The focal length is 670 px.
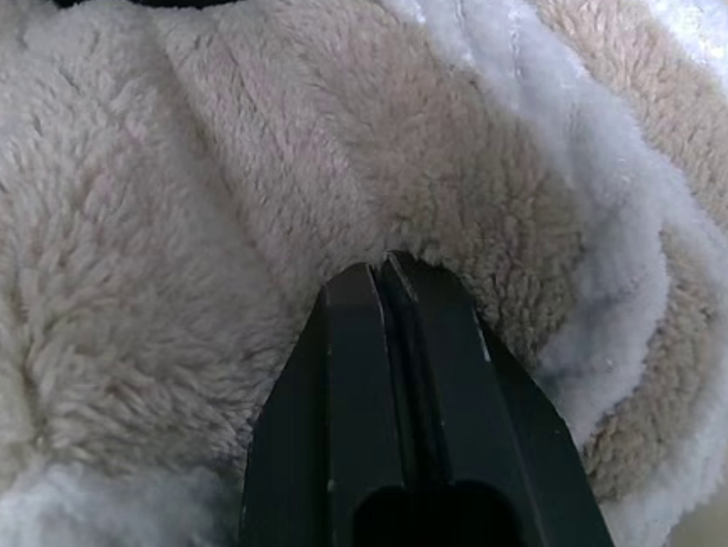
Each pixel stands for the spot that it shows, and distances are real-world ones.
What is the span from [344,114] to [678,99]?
4.6 cm

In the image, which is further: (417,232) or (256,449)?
(417,232)

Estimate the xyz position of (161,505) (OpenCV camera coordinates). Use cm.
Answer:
(-1.9, 2.2, 6.3)

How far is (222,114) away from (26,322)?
1.77 inches

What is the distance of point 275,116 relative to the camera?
0.10 metres

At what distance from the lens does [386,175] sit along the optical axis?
0.09 m

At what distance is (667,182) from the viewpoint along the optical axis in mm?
78

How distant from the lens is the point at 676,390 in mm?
73

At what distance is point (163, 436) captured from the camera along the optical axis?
66 millimetres

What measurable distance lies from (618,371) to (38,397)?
5.9 centimetres

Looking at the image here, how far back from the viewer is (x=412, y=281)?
3.16 inches

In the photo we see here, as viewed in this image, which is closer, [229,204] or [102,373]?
[102,373]

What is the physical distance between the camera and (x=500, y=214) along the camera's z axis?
0.08 metres

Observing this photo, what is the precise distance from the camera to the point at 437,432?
2.44 inches

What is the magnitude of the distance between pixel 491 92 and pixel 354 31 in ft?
0.07

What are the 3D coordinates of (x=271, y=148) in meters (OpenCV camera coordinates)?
(-0.013, -0.018, 0.096)

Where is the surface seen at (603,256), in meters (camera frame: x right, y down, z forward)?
(0.026, -0.002, 0.075)

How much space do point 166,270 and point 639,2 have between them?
0.08 meters

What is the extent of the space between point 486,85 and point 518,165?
11 millimetres

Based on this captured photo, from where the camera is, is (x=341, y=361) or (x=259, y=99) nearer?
(x=341, y=361)

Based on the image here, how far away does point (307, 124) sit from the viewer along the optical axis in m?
0.10
